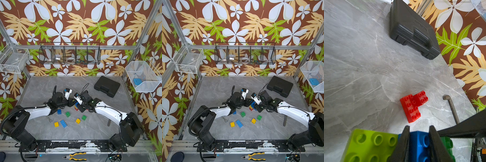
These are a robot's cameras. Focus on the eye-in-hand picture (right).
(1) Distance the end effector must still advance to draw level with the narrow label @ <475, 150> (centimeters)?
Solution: 14.6 centimeters
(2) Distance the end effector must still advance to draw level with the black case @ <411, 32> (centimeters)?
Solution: 29.7 centimeters
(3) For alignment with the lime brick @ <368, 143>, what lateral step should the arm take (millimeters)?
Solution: Left by 43 millimeters
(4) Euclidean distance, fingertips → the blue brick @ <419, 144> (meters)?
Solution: 0.016 meters
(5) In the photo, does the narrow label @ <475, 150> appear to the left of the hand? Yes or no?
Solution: No
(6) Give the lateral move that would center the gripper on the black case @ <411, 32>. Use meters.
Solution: Left by 0.024 meters
